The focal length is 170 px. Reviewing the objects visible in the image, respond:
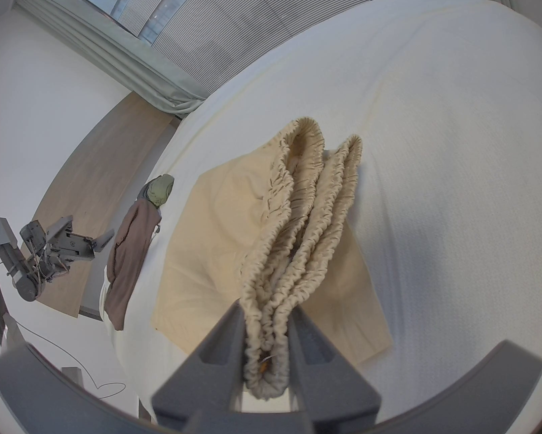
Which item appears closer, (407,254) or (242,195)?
(407,254)

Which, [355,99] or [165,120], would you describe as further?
[165,120]

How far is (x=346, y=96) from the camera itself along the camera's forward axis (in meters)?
0.193

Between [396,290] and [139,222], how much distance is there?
0.585 metres

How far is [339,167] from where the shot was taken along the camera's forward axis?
4.34 inches

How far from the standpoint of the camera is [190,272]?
0.557 feet

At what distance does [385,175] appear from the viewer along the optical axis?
0.416ft

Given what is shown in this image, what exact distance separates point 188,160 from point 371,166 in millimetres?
508

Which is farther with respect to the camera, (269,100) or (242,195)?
(269,100)

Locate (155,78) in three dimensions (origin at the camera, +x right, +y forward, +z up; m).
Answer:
(-0.775, 0.820, 0.924)

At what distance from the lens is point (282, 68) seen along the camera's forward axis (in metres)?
0.403

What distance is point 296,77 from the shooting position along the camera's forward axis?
31.4 cm

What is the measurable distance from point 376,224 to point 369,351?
0.284ft

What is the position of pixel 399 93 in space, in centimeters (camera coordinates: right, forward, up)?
(14.8, 14.3, 13.6)

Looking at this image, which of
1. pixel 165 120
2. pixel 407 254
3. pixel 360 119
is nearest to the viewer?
pixel 407 254

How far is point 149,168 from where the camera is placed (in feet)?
3.073

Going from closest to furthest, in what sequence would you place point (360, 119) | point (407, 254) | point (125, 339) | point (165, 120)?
point (407, 254) → point (360, 119) → point (125, 339) → point (165, 120)

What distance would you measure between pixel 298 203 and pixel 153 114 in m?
1.422

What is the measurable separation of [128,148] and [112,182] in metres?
0.249

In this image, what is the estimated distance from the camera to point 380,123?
146mm

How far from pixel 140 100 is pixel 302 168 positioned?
1.462m

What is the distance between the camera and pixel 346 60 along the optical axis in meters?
0.235

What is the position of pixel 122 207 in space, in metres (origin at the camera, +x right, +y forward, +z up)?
(-0.823, 0.784, 0.046)
